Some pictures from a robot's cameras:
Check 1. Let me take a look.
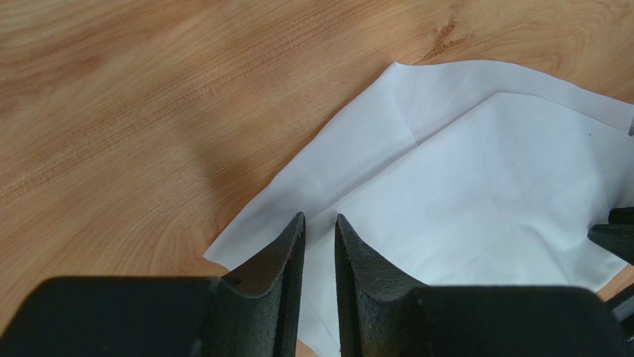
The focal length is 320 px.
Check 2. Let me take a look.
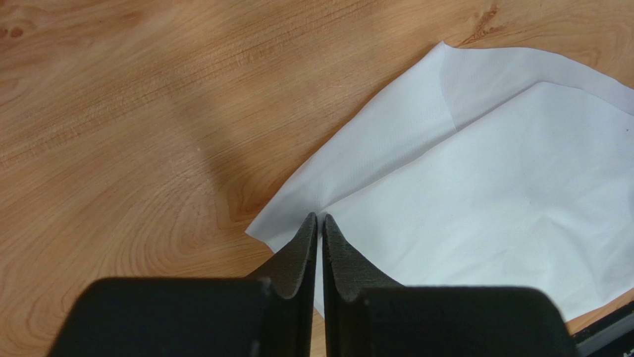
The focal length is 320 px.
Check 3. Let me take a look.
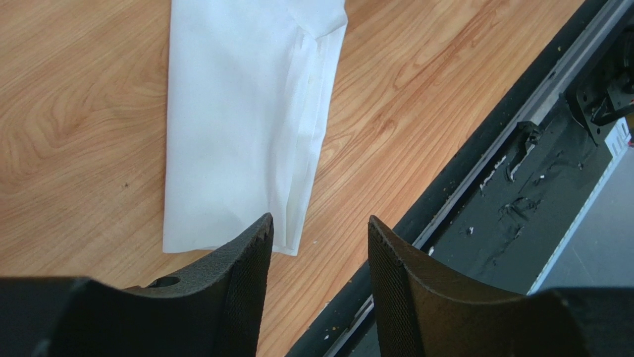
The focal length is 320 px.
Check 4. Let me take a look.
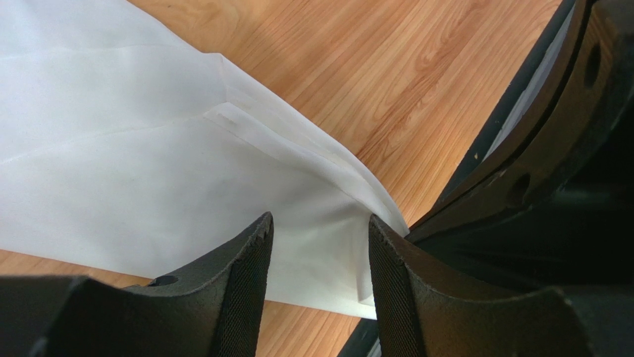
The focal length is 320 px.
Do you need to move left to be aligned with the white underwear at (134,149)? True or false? true
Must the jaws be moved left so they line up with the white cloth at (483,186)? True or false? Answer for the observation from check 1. false
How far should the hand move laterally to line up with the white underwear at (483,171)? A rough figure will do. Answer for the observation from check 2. My estimate is 9 cm to the right.
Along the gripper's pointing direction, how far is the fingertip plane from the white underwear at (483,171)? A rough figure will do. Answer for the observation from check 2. 3 cm along the approach axis.
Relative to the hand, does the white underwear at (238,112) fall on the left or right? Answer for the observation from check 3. Looks like left.
